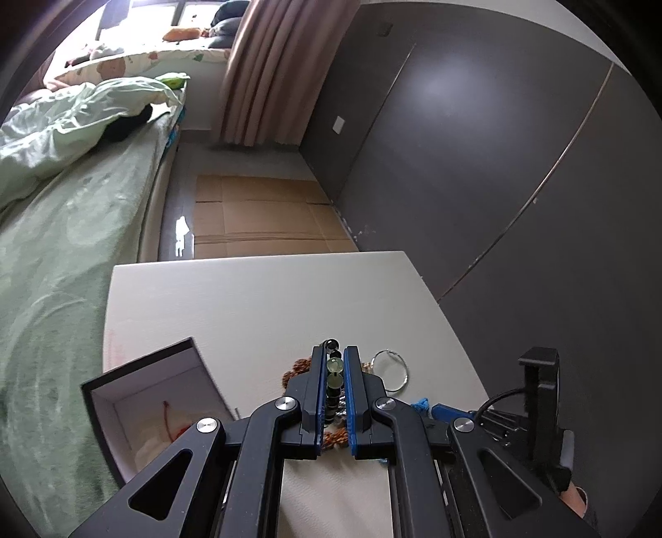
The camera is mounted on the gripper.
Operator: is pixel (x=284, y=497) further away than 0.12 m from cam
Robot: yes
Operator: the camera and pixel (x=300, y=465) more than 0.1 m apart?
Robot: yes
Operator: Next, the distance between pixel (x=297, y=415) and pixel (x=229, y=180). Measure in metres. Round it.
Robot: around 1.31 m
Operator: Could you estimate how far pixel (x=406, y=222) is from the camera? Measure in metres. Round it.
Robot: around 0.86 m
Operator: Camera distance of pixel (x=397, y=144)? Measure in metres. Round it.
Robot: around 0.83 m
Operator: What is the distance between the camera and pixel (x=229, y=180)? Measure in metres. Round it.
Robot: around 1.13 m
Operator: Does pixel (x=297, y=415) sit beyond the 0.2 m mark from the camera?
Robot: no
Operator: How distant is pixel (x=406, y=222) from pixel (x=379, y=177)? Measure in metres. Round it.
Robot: around 0.25 m
